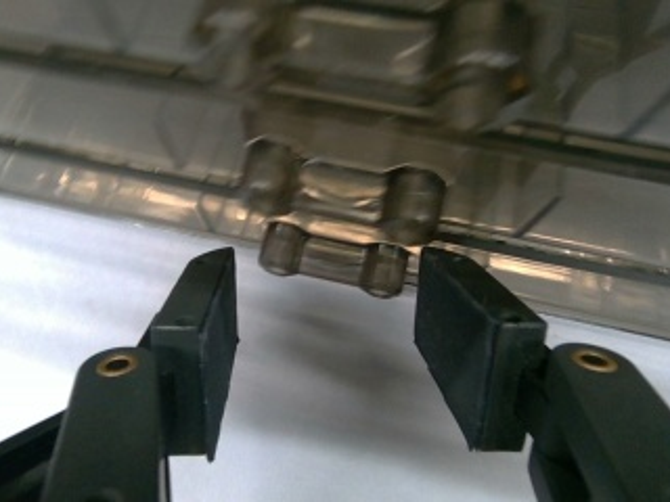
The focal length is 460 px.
depth reading for the point at [289, 337] (millimeters):
123
the point at [384, 429] observed depth (millimeters):
116
depth to the point at [566, 168] (millimeters):
71
the point at [310, 436] behind the point at [262, 120] (depth) (millimeters):
41
sensor-to-point at [170, 30] distance (millimeters):
59
